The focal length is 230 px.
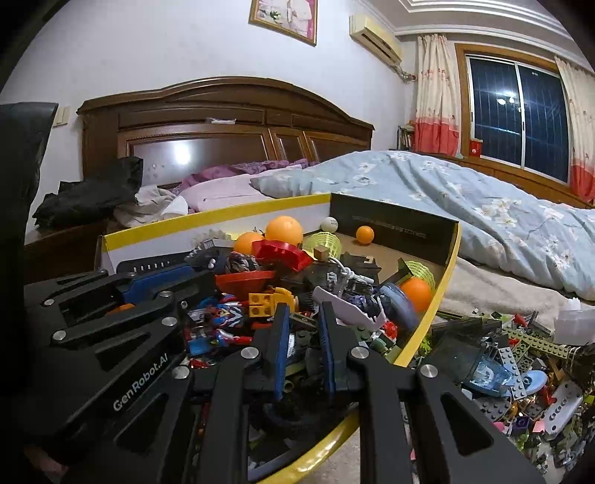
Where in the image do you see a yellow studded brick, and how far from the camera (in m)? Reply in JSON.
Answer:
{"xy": [260, 303], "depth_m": 0.140}

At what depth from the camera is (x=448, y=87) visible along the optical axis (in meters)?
1.641

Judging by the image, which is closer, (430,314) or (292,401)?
(292,401)

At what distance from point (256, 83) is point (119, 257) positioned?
1.159 metres

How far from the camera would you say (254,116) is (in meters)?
1.051

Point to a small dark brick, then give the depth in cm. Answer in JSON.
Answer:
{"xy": [301, 320], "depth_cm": 12.2}

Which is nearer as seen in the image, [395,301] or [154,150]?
[395,301]

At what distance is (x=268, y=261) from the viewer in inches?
7.27

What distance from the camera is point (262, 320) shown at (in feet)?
0.460

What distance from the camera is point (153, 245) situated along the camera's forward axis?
0.898 ft

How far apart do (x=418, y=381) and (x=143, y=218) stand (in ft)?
2.453

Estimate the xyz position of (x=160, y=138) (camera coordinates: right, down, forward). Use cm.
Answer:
(-58.4, -45.4, 71.7)

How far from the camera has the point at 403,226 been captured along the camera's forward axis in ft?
1.453

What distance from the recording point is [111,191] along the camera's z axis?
460mm

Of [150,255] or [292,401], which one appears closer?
[292,401]

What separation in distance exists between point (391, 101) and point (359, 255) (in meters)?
2.466

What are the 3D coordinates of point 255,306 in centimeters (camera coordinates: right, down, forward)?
(-3.0, 3.6, 13.9)

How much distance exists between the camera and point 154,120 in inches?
27.87

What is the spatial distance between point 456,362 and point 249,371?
185mm
